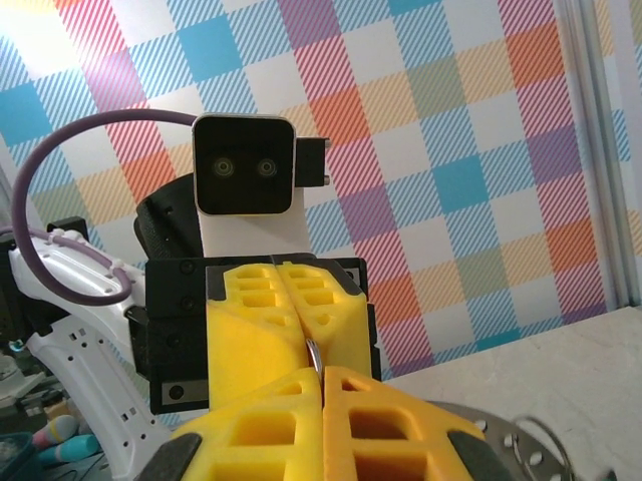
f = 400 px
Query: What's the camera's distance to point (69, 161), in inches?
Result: about 27.2 inches
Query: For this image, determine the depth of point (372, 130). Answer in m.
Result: about 0.688 meters
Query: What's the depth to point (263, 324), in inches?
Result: about 4.1 inches
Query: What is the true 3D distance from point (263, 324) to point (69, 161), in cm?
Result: about 74.2 centimeters
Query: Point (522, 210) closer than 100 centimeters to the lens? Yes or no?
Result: yes
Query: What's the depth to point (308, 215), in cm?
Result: about 71.4 centimeters
